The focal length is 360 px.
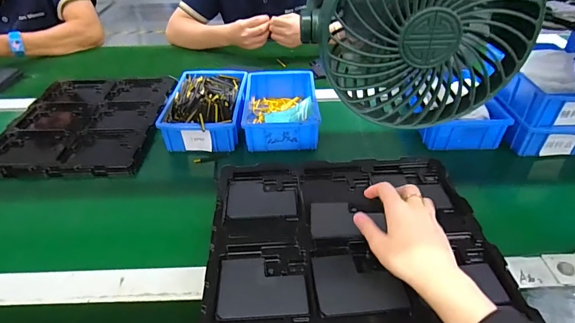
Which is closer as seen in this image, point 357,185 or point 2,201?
point 357,185

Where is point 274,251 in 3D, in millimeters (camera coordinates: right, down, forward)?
(-15, 102, 423)

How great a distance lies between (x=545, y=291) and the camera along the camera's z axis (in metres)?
0.436

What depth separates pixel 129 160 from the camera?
60.3cm

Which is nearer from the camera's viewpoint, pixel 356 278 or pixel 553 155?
pixel 356 278

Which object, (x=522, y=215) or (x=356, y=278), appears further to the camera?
(x=522, y=215)

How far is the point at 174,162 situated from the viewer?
2.160 feet

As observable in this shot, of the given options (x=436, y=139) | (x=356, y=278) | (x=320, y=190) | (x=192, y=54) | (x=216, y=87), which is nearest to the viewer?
(x=356, y=278)

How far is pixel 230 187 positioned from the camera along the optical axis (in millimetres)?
511

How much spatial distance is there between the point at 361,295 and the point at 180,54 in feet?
2.846

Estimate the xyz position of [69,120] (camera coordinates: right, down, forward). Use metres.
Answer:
(-0.436, -0.082, 0.715)

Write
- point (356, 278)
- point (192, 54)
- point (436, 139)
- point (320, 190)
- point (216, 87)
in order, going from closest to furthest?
point (356, 278) → point (320, 190) → point (436, 139) → point (216, 87) → point (192, 54)

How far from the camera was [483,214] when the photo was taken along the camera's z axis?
2.275 ft

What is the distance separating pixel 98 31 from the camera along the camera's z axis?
3.419ft

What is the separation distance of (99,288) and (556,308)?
1.714 feet

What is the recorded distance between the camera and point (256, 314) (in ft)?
1.204

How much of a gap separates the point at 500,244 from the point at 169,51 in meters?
0.929

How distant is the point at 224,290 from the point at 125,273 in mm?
155

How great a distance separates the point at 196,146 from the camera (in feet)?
2.075

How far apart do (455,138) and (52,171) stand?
0.679 m

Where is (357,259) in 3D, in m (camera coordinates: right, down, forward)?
(0.078, 0.109, 0.415)

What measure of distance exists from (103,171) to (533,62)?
0.775 m

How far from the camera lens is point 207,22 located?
1.056 m
